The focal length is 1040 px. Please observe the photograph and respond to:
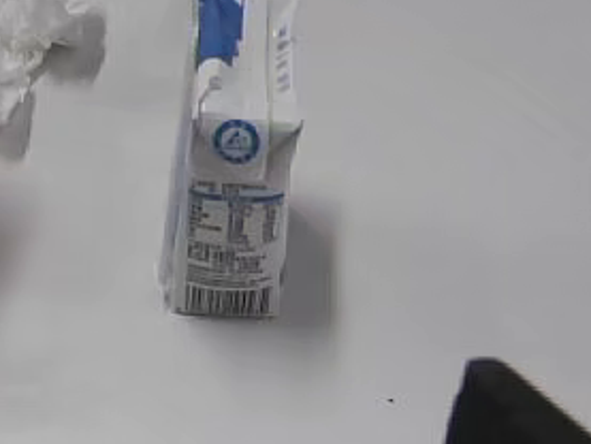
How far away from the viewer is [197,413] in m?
0.360

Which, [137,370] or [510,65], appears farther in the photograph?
[510,65]

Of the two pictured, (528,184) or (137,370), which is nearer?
(137,370)

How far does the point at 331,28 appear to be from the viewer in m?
0.501

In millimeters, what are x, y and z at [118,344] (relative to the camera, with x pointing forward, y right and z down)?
(373, -64, 44)

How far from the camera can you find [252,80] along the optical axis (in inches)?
12.71

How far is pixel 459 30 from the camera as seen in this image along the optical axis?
0.511m

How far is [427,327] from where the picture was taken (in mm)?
396

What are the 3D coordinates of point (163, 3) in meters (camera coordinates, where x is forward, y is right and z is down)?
(0.498, -0.063, -0.105)

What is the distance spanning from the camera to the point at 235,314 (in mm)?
384

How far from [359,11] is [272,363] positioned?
0.208m

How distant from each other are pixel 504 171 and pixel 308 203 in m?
0.088

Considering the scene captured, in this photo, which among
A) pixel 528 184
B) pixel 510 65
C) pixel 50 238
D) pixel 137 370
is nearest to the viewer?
pixel 137 370

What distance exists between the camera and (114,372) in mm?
365

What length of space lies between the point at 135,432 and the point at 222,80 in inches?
4.87

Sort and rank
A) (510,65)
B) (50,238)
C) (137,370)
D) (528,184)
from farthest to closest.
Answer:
1. (510,65)
2. (528,184)
3. (50,238)
4. (137,370)

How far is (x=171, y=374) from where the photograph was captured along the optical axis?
0.368m

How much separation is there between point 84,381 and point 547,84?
0.850ft

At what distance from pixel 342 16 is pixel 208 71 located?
0.667 feet

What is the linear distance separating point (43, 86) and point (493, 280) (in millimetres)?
208

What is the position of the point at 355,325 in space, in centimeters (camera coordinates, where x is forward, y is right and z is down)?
(39.2, 2.2, 3.9)

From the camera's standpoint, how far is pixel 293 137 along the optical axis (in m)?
0.320
